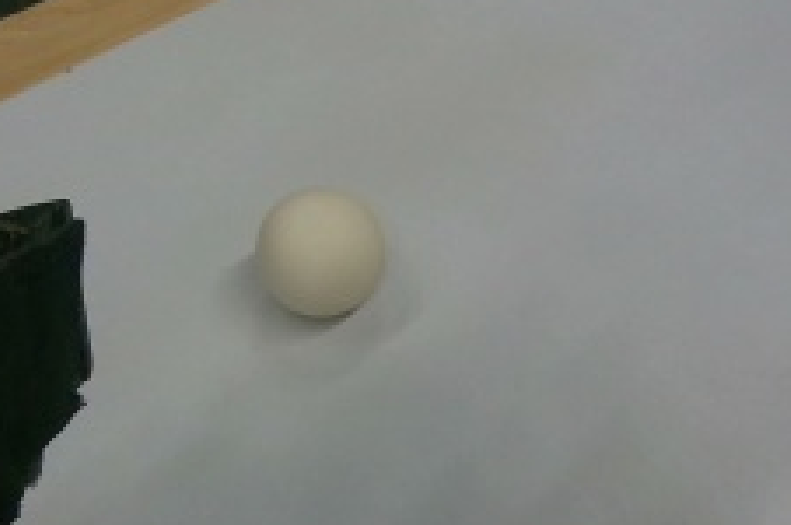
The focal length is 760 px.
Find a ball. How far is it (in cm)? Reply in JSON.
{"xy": [323, 253], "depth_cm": 22.0}
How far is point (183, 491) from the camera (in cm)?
20.5
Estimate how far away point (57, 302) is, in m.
0.081
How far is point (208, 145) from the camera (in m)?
0.299
